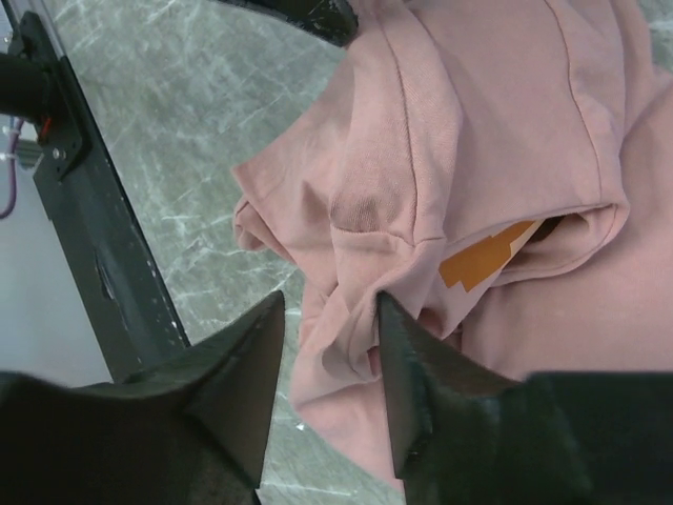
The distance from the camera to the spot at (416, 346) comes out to 93 mm.
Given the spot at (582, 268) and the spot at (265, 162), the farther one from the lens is the spot at (265, 162).
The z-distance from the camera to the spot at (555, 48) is 157 mm.
